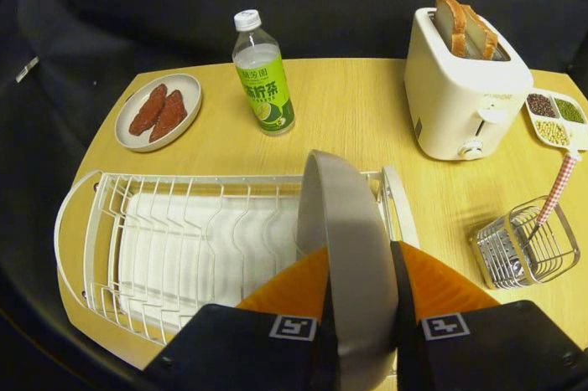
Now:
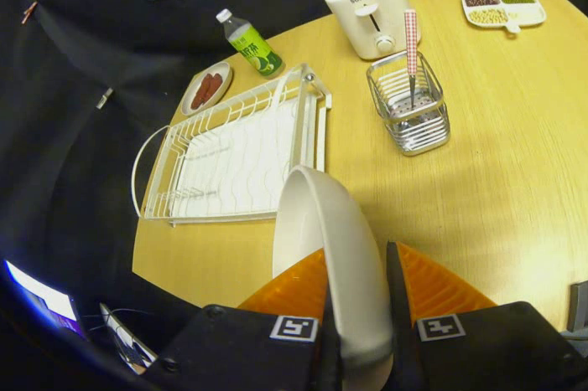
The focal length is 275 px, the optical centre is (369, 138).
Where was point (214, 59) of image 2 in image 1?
[170, 61]
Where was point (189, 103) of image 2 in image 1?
[128, 122]
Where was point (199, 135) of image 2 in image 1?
[150, 194]
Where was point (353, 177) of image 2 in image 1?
hidden
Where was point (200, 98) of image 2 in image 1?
[145, 121]
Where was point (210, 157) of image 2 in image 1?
[171, 239]
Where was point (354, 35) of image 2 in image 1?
[446, 131]
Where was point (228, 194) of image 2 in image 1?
hidden
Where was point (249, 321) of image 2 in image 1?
on the gripper
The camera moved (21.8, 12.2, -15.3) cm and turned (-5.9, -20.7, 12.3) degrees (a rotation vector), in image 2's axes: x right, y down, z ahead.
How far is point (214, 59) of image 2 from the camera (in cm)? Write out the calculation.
Match in image 1: (170, 61)
Lens distortion: too large to triangulate
Estimated depth ≈ 81.8 cm
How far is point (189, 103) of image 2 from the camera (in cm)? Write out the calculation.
Match in image 1: (128, 122)
Lens distortion: too large to triangulate
Estimated depth ≈ 67.1 cm
